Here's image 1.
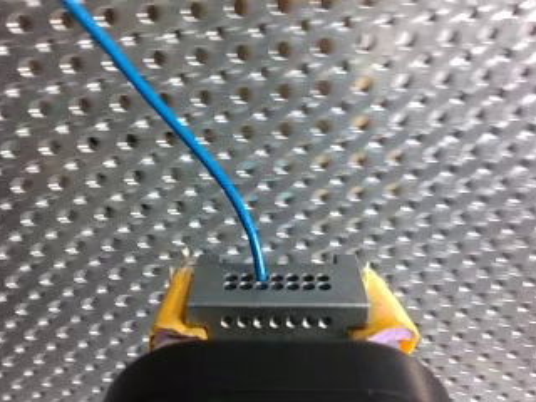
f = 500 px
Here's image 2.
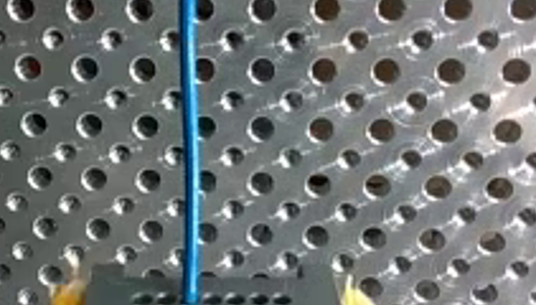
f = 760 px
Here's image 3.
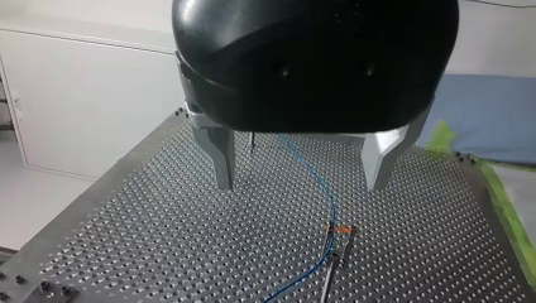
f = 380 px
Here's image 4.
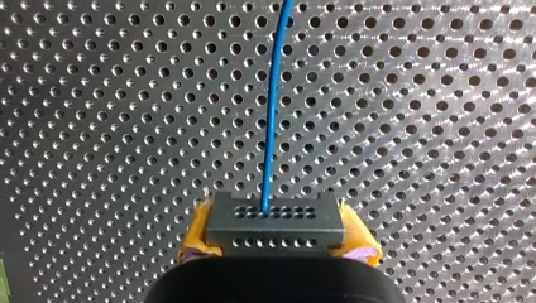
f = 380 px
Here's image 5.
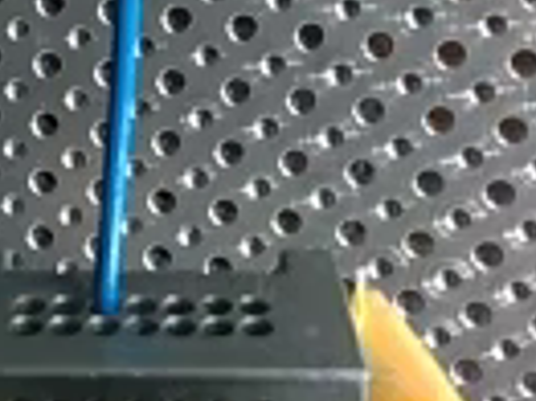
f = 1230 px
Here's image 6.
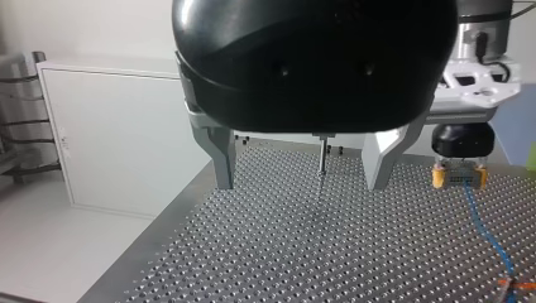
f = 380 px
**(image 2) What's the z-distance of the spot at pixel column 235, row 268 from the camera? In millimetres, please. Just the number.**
281

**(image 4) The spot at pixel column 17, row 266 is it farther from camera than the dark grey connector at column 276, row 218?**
Yes

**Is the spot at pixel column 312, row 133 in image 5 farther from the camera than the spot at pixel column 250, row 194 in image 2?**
Yes

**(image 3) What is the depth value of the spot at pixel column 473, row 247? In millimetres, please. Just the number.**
691

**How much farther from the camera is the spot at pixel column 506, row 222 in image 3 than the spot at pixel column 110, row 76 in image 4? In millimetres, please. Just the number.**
447

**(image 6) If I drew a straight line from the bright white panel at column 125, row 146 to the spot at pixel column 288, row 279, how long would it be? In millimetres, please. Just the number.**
1376

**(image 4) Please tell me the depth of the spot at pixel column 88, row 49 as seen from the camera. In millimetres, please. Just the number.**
312

